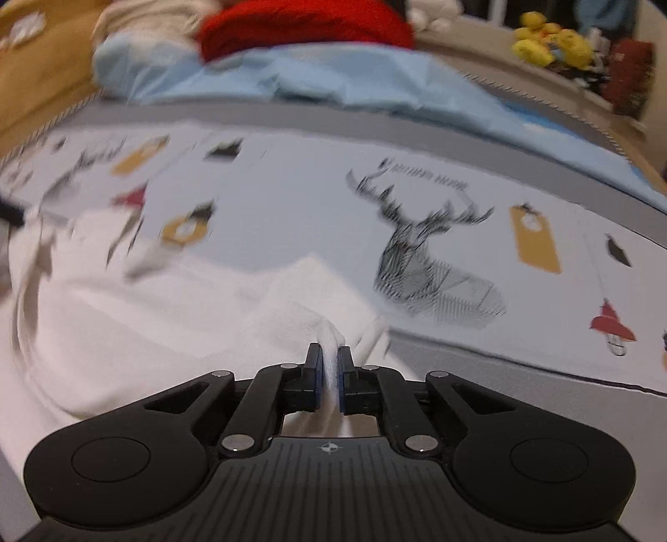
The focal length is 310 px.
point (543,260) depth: 29.3 cm
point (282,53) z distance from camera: 59.1 cm
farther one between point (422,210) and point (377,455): point (422,210)
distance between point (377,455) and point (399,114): 62.0 cm
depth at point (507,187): 38.8 cm
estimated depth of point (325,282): 24.5 cm
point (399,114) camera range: 54.4 cm
